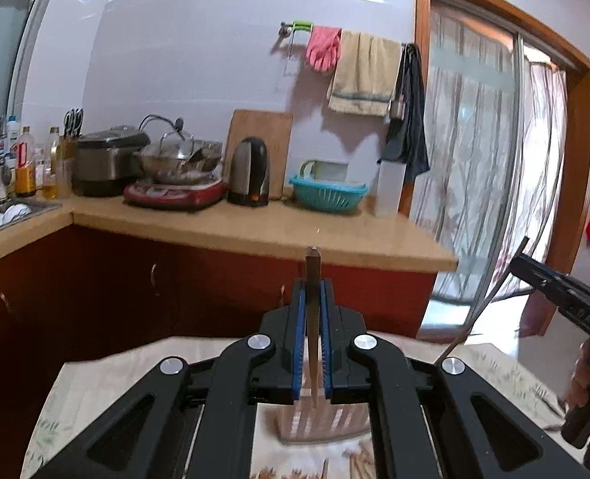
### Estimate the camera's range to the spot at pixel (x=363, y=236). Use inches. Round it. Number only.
30

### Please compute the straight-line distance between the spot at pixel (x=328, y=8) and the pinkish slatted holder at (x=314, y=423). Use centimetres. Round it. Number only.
139

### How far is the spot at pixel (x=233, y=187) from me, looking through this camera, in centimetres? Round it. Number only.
93

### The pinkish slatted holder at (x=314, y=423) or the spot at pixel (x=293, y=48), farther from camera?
spot at pixel (x=293, y=48)

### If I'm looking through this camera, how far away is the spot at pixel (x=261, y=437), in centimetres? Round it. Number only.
35

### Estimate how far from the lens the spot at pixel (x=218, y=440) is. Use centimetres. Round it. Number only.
5

